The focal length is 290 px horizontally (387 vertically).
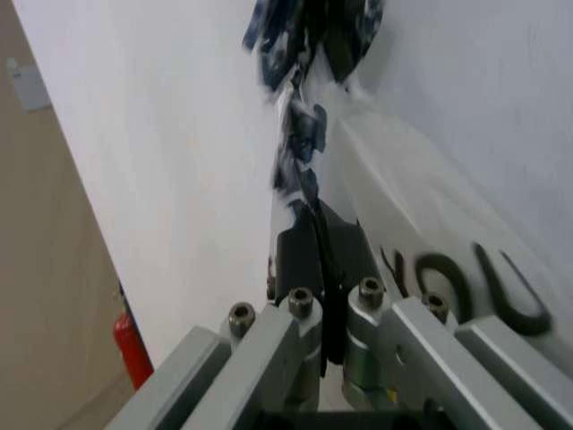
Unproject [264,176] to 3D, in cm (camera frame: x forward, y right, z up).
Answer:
(29.0, -2.0, 3.0)

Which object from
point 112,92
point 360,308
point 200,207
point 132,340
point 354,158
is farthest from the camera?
point 132,340

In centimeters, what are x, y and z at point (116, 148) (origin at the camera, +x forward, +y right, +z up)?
(51.9, -30.2, 9.1)

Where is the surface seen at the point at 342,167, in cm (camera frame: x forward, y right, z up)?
(21.3, 4.2, 2.6)

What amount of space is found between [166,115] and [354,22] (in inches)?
11.61

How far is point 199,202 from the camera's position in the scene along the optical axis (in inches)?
15.17

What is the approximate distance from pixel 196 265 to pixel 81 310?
5.706 ft

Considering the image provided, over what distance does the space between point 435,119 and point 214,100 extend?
0.218m

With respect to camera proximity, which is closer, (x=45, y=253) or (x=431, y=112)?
(x=431, y=112)

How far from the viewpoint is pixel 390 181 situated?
194 millimetres

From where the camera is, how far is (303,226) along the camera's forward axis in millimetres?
128

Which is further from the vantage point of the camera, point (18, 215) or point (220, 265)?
point (18, 215)

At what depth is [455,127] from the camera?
171mm

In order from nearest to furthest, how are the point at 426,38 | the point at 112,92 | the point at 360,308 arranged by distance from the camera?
the point at 360,308, the point at 426,38, the point at 112,92

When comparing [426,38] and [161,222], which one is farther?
[161,222]

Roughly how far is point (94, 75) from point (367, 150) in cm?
50.8

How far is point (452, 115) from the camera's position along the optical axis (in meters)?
0.170

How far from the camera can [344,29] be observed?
0.513 ft

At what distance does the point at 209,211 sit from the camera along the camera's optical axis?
37.6cm

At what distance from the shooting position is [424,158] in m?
0.181

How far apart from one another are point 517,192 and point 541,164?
0.014 meters

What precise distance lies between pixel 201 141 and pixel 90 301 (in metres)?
1.860

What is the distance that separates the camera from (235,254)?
364mm
